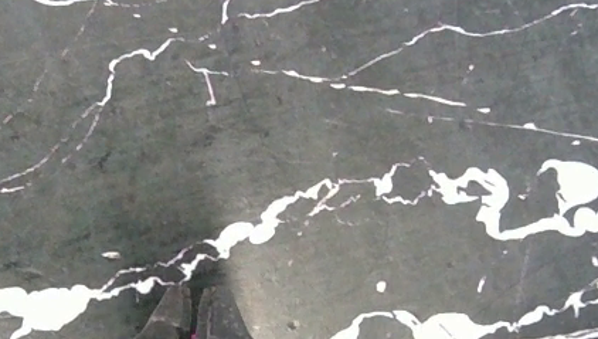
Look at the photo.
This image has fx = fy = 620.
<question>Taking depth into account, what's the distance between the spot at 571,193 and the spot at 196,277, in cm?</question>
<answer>11.3 cm</answer>
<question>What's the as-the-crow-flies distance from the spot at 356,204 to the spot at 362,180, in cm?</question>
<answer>0.7 cm</answer>
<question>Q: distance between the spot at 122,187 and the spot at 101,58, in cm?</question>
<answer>3.6 cm</answer>
